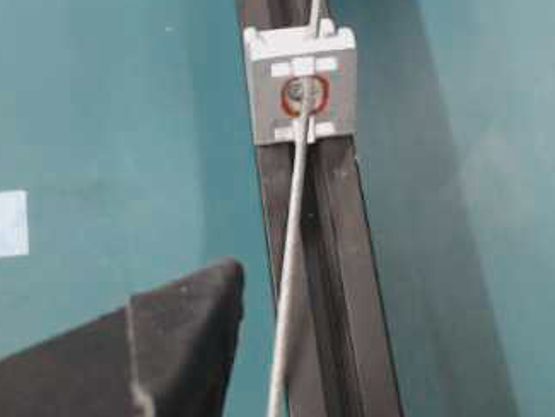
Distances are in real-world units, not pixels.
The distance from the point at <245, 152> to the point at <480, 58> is 6 centimetres.
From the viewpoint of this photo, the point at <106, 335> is 11 centimetres away.
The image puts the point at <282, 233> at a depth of 21 centimetres.
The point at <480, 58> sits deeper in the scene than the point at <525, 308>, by 4 centimetres.
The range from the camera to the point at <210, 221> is 26 centimetres.
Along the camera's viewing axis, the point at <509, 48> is 28 centimetres out.
